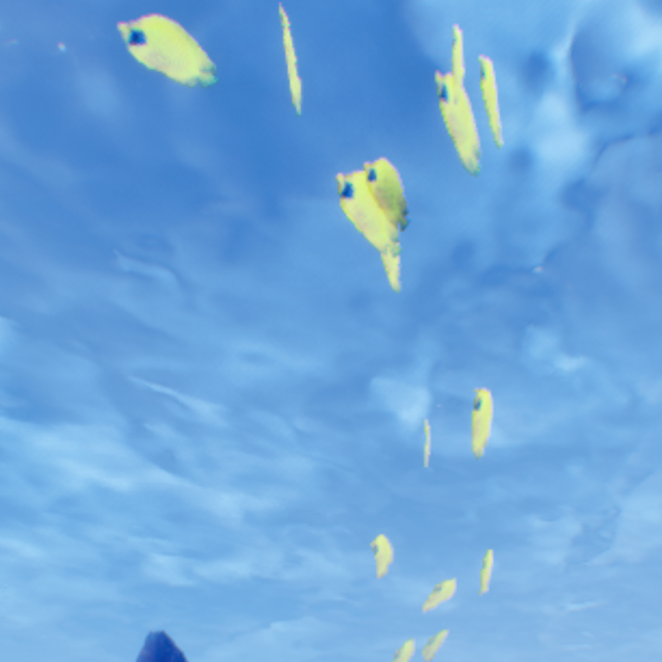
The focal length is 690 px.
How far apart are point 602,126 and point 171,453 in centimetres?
1233

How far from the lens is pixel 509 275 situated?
46.9ft

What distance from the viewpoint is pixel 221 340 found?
15.5 m

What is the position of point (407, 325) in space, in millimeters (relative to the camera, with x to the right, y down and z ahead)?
(1573, 18, 15187)

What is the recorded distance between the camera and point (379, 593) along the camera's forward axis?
24.0m

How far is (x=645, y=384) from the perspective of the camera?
16340 millimetres

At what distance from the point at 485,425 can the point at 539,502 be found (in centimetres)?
1571

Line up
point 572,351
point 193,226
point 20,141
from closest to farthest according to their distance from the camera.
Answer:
point 20,141 → point 193,226 → point 572,351

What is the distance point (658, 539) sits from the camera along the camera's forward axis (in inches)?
825

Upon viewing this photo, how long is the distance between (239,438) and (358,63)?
962cm

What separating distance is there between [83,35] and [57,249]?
4.16 metres

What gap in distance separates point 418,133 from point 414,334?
4.44m

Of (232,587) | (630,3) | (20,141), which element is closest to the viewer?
(630,3)

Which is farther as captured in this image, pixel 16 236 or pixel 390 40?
pixel 16 236

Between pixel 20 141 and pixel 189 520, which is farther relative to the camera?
pixel 189 520

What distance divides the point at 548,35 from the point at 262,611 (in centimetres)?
2124

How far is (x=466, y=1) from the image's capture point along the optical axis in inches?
436

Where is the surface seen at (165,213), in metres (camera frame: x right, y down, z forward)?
(-3.12, -2.07, 13.34)

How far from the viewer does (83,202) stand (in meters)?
13.2

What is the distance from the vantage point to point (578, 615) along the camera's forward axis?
24.8 m

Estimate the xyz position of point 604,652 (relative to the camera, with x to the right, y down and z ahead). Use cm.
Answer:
(1112, 1310, 2709)

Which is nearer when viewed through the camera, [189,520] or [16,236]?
[16,236]

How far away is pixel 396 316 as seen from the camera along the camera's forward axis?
49.3 feet
